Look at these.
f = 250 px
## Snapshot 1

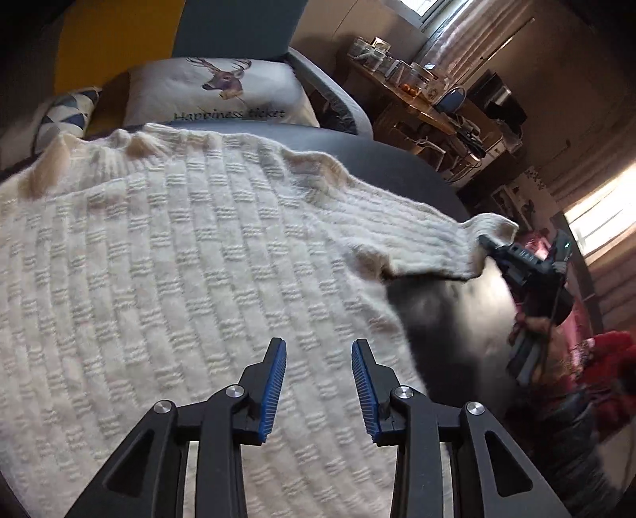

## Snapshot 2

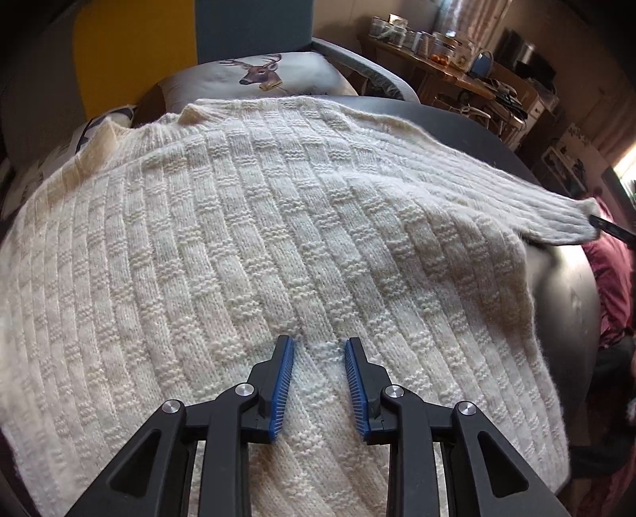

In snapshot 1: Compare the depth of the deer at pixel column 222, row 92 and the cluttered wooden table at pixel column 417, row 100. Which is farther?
the cluttered wooden table
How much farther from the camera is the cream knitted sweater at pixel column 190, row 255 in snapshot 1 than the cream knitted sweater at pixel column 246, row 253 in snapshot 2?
2.7 cm
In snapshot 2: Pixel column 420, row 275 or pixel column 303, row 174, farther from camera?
pixel column 303, row 174
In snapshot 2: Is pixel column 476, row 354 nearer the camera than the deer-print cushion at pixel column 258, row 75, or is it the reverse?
pixel column 476, row 354
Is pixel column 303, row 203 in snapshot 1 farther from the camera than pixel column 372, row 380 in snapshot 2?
yes
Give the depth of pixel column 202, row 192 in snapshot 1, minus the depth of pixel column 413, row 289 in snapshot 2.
4.6 cm
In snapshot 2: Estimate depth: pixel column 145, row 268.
about 12.2 cm
